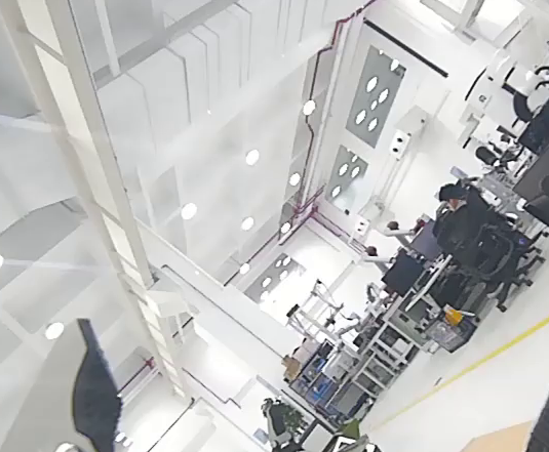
What's the distance to the spot at (166,56) from the camera position (meters)? Round it.
Answer:
Roughly 4.2m
Tell me the distance from the viewpoint to the spot at (315,173). Answer in meters. Round it.
Answer:
Roughly 6.7m
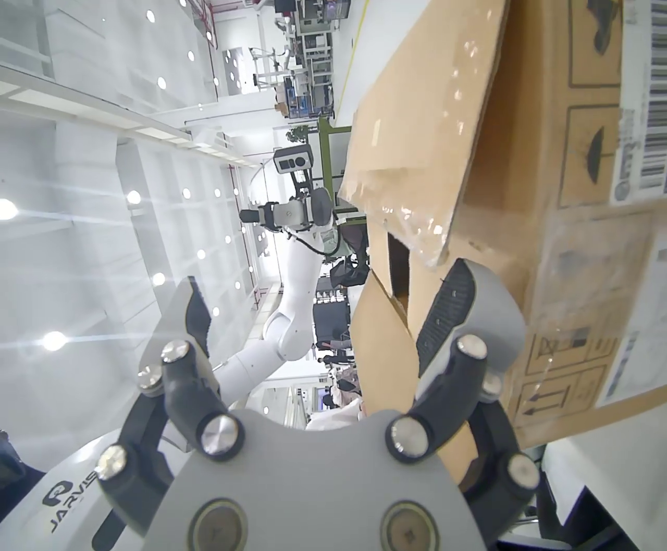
What's the distance to the spot at (105,158) from the camera position (meters)? Round it.
Answer:
Roughly 3.8m
Tell me the distance from the viewpoint to the spot at (326,56). Answer in meters. Round it.
Answer:
Roughly 4.9m
